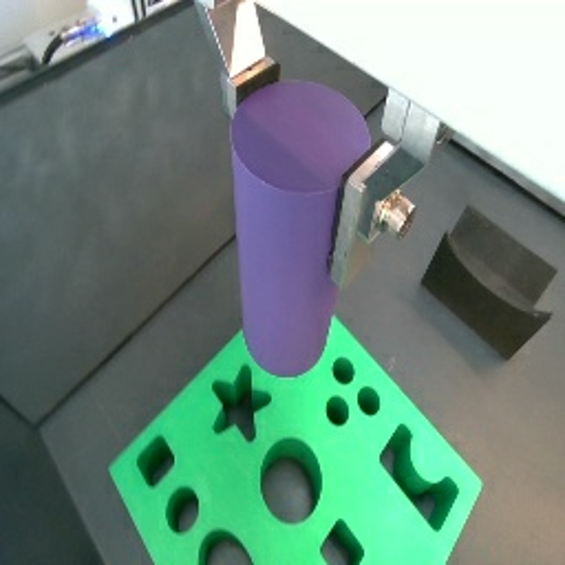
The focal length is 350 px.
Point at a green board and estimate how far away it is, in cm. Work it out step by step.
Position in the image: (382, 484)
Endpoints: (133, 442), (446, 442)
Apparent size = 446 - 133 = 313 px
True size ≈ 28.1 cm
Distance = focal length * true size / apparent size = 350 * 28.1 / 313 = 31.4 cm
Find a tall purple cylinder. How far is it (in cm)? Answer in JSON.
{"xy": [292, 144], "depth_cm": 12.5}
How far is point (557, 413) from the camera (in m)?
0.38
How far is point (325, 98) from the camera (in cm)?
14.0
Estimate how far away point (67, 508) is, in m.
0.31
